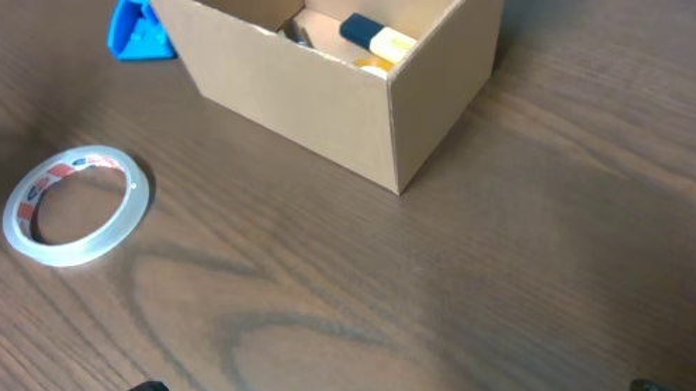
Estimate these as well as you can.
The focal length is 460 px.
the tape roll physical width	91 millimeters
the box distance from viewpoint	256 millimeters
